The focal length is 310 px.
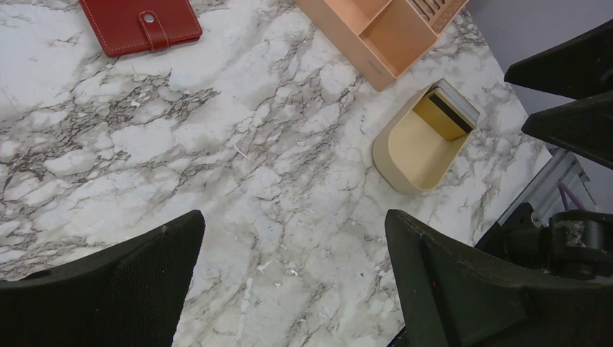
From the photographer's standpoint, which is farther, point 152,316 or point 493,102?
point 493,102

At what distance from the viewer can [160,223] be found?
0.317 metres

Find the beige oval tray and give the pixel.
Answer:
(405,163)

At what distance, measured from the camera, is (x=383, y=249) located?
1.384 feet

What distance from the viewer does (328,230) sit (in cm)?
39.4

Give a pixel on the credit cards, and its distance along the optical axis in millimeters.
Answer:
[448,110], 464 millimeters

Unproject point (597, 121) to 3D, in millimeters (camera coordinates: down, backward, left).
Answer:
(-31, -172, -159)

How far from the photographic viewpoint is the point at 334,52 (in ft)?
1.507

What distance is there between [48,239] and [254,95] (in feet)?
0.837

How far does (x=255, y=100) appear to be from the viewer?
0.390 meters

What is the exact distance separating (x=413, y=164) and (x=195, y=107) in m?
0.318

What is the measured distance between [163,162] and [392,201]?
0.985 feet

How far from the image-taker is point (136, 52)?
33.2cm

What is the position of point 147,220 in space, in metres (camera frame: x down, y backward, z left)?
(0.043, -0.312, 0.163)

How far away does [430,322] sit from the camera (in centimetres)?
9.7

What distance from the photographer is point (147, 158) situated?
324 millimetres

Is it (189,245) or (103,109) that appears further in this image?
(103,109)

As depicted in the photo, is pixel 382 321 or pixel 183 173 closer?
pixel 183 173

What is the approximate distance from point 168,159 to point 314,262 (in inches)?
7.96
